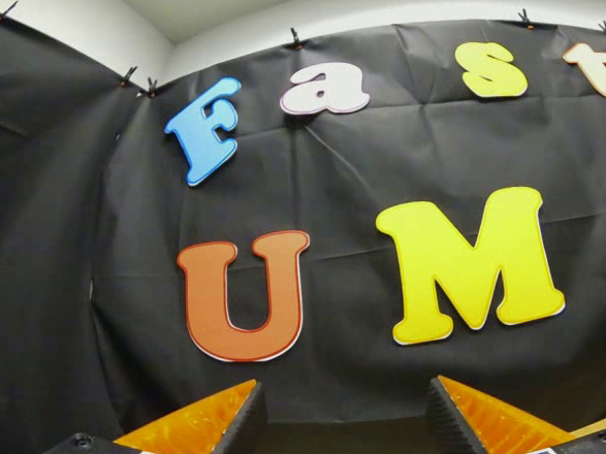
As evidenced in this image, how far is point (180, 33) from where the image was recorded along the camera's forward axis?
68.95 inches

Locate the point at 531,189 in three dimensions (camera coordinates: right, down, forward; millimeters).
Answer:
(428, -92, 517)

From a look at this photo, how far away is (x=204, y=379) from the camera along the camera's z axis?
57.4cm

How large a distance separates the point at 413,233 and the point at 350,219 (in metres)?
0.116

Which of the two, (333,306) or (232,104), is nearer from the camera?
(333,306)

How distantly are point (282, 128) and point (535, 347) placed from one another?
2.289ft

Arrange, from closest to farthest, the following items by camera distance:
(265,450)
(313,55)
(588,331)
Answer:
(588,331) < (265,450) < (313,55)

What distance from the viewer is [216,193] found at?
0.674 meters

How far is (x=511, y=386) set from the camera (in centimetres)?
43.7

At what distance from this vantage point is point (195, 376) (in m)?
0.578

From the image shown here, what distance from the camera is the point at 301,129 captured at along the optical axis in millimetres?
655

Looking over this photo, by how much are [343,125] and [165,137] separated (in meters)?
0.471

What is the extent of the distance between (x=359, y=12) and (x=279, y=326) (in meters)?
1.758

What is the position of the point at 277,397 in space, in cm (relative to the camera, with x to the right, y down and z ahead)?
(-5.9, 35.6, 53.8)

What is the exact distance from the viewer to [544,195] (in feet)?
1.682

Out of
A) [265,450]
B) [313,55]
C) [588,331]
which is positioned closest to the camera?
[588,331]

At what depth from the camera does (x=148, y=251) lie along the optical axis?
0.661 metres

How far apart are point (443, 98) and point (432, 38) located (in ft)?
0.819

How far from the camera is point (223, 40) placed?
159.2 centimetres

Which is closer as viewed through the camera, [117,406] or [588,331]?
[588,331]

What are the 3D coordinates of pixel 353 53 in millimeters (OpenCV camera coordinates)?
(107, -499, 717)

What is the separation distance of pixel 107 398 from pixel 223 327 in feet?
1.191

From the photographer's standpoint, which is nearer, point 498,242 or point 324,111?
point 498,242
